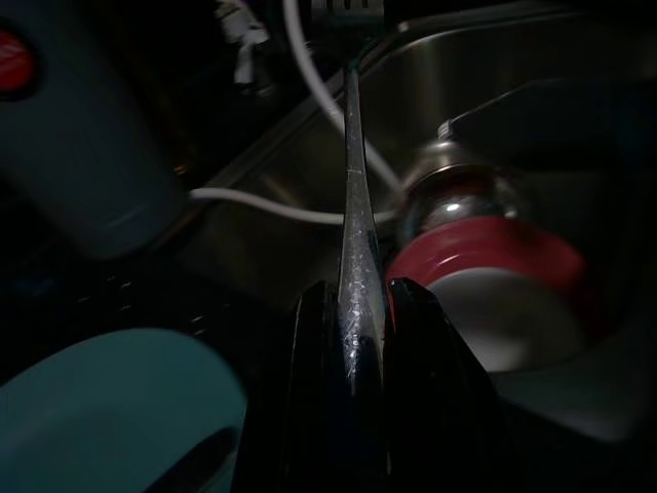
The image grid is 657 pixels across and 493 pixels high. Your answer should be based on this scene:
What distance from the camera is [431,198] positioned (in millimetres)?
522

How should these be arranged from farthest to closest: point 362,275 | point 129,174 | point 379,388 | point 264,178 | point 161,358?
point 264,178, point 129,174, point 161,358, point 362,275, point 379,388

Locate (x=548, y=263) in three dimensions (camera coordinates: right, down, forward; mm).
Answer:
(200, 19, 386)

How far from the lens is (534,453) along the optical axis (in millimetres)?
146

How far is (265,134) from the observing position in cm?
50.8

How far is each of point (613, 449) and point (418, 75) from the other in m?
0.554

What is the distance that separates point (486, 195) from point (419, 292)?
450 millimetres

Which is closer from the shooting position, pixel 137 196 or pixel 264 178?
pixel 137 196

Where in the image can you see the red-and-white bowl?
(481, 298)

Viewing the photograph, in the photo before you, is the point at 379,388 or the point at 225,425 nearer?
the point at 379,388

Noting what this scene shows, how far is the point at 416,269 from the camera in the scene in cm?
42.0

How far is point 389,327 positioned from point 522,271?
0.333 m

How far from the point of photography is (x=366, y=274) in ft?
0.354

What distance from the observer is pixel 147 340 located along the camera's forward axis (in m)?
0.258

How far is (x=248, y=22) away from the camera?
483 mm

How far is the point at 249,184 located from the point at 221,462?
331 mm

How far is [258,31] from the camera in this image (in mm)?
489

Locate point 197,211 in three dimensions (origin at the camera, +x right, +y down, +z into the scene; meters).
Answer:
(-0.134, -0.032, 0.418)
